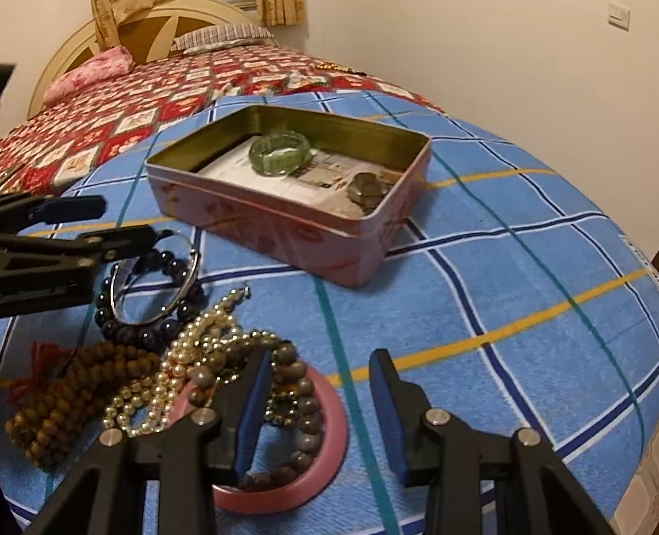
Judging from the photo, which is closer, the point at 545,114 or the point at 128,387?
the point at 128,387

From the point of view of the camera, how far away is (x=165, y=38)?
5.012ft

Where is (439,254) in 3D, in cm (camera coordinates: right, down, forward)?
(7.4, -0.9, 20.4)

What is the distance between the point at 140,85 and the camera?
0.852 meters

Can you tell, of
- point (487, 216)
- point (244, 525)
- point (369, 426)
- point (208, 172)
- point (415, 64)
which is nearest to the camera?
point (244, 525)

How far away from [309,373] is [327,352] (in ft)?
0.059

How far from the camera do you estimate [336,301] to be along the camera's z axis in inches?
6.99

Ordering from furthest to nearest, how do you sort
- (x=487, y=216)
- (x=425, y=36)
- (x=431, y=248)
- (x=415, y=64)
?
1. (x=415, y=64)
2. (x=425, y=36)
3. (x=487, y=216)
4. (x=431, y=248)

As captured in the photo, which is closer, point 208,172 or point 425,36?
point 208,172

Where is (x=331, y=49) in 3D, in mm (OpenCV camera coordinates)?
(40, -1754, 2100)

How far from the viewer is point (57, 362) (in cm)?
12.8

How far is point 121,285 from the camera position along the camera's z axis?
0.599ft

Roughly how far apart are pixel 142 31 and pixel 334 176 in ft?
7.546

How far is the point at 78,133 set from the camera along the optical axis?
477 mm

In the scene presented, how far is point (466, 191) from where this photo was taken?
26.1cm

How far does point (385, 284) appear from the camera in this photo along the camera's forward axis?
0.186 metres

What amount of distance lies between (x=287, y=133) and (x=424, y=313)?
238mm

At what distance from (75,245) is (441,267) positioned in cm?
20.8

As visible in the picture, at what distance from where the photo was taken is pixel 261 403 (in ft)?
0.307

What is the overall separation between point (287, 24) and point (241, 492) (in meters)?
2.507

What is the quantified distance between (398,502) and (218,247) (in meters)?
0.189

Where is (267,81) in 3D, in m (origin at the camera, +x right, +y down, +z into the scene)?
(-0.121, -0.380, 0.551)

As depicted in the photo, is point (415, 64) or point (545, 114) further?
point (415, 64)
